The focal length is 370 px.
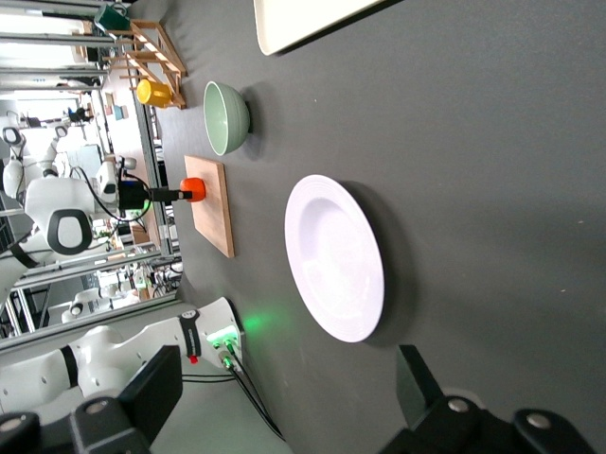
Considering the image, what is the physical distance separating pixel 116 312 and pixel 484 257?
1.542 metres

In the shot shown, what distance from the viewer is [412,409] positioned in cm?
12.4

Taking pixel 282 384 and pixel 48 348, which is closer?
pixel 282 384

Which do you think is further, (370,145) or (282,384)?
(282,384)

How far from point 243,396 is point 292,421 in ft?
0.877

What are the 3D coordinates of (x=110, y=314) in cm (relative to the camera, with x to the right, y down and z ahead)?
(-80.0, 35.3, 148.7)

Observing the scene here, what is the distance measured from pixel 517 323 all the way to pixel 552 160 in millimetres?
133

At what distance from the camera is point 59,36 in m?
1.757

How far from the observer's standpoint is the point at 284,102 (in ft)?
1.829

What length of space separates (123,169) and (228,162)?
0.869 feet

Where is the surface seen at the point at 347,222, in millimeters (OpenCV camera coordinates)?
(53, -7, 461)

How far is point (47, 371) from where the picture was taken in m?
0.839

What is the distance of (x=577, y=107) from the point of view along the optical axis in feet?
0.767

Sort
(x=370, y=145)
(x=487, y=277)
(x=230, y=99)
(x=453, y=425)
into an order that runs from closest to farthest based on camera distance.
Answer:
(x=453, y=425), (x=487, y=277), (x=370, y=145), (x=230, y=99)

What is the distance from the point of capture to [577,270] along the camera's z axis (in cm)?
25.2

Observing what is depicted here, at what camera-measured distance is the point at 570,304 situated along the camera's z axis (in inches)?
10.22

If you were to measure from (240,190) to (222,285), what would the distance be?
1.333 ft

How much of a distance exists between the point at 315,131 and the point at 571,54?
0.312 m

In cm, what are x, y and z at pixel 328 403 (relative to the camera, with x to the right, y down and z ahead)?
(3.8, 30.2, 62.9)

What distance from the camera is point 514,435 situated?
96 millimetres

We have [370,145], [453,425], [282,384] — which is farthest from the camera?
[282,384]

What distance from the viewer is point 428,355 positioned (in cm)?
39.4

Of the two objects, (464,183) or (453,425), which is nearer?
(453,425)
